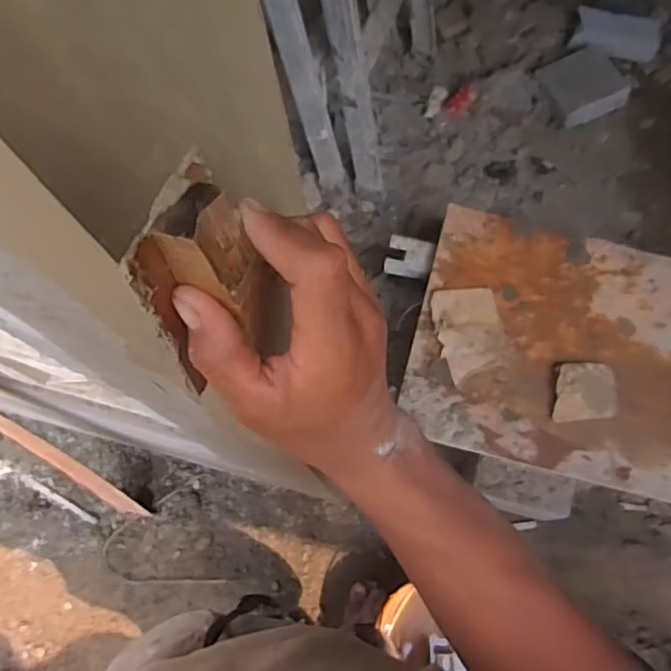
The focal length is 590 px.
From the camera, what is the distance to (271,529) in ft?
4.552

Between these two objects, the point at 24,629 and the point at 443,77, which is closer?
the point at 24,629

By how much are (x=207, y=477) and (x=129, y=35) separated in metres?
1.320

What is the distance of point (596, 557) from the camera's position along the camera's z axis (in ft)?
4.272

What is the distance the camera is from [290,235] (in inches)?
9.28

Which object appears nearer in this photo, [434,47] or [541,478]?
[541,478]

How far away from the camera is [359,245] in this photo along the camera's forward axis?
166.3 cm

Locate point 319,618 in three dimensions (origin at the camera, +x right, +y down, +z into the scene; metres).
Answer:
(-0.034, 0.641, 1.329)

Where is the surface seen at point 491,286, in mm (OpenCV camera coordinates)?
(334, -104, 1238)

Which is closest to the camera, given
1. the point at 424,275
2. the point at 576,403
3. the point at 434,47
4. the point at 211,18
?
the point at 211,18

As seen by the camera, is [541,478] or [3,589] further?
[3,589]

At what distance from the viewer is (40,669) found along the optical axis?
1.373m

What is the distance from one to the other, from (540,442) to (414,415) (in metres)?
0.259

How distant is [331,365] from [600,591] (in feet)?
4.382

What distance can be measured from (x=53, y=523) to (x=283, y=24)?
1.254m

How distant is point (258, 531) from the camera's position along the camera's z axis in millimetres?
1389

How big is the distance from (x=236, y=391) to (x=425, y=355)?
0.936 m

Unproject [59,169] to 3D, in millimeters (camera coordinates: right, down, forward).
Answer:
(-80, -48, 181)

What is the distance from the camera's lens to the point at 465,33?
190.9cm

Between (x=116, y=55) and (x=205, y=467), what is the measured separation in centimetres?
132.2

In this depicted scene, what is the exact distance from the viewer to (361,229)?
65.72 inches

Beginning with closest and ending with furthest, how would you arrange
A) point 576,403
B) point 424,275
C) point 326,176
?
point 576,403 → point 424,275 → point 326,176

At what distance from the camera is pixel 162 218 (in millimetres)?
231
